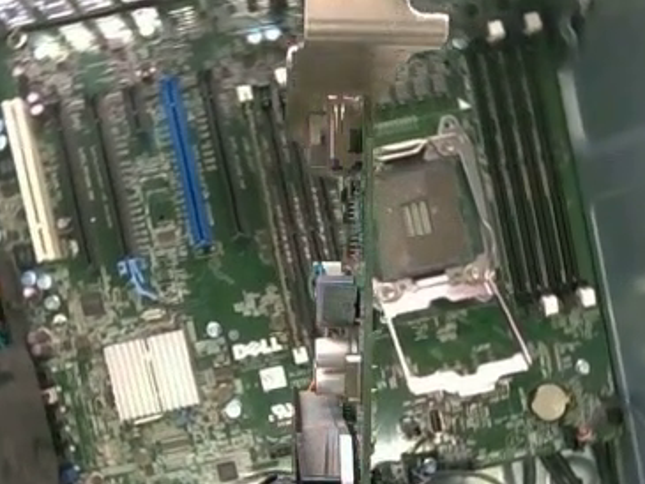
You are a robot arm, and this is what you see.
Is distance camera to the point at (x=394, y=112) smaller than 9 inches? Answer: Nope
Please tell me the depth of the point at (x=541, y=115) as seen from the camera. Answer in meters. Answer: 0.388 meters
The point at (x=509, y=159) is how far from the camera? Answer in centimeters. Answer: 38.6 centimeters
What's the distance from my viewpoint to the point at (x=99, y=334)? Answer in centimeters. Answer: 37.0 centimeters
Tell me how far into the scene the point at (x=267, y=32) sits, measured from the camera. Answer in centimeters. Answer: 37.6 centimeters
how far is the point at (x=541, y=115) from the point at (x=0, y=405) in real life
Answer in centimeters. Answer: 31.0 centimeters
